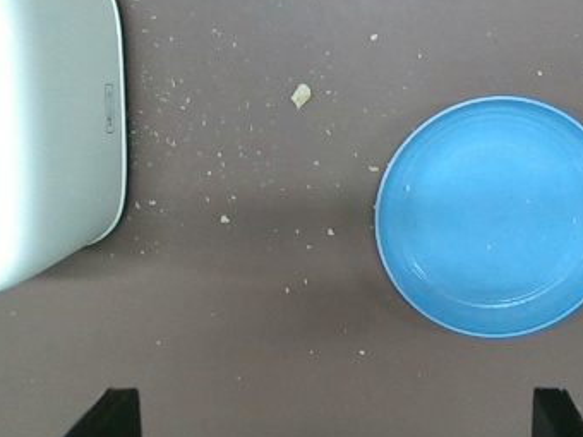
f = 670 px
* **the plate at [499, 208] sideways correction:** 11 cm to the right.
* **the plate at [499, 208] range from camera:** 55 cm.
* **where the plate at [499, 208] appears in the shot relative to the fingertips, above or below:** Above.
